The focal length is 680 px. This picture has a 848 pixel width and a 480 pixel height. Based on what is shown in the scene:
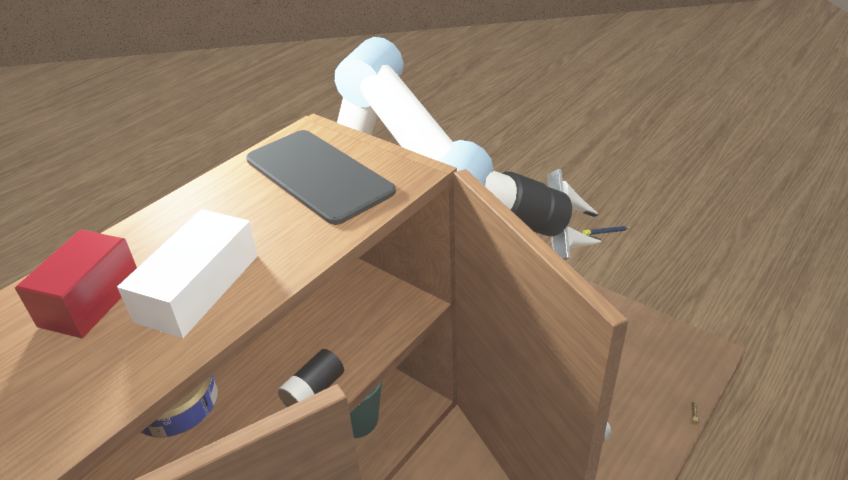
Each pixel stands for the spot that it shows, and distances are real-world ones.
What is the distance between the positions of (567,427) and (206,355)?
328 millimetres

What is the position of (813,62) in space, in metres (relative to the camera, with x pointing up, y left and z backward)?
(0.849, -1.863, -3.271)

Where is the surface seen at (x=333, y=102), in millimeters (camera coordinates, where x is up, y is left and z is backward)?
(633, 417, -3150)

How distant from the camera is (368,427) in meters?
0.841

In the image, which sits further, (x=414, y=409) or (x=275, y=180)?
(x=414, y=409)

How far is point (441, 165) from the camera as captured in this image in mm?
678

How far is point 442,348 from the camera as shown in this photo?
835 mm

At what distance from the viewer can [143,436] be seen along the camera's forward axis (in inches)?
25.70

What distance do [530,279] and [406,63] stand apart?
3.002m

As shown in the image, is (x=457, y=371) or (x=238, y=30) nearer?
(x=457, y=371)

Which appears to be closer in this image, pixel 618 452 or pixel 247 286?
pixel 247 286

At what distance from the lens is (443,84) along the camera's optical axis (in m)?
3.248

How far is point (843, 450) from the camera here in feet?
5.400

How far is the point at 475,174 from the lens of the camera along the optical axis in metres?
0.745

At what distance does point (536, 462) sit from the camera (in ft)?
2.353

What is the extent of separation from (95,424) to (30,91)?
3494 mm

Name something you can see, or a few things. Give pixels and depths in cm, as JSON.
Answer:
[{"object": "phone", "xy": [321, 176], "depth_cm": 65.7}, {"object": "block", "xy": [77, 283], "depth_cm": 49.7}]

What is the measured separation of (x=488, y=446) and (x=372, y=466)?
0.143m
